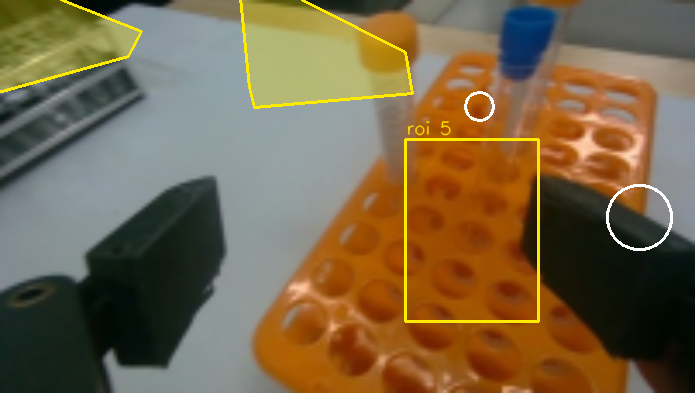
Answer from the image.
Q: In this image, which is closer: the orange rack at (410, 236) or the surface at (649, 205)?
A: orange rack at (410, 236)
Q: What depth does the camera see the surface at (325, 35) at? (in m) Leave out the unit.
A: 0.453
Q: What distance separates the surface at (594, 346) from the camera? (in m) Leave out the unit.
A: 0.125
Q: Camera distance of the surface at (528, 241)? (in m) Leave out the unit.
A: 0.090
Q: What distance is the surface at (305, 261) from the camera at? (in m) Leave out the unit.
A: 0.160
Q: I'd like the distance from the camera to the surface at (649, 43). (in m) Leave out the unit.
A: 1.347
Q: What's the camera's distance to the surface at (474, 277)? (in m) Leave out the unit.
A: 0.146
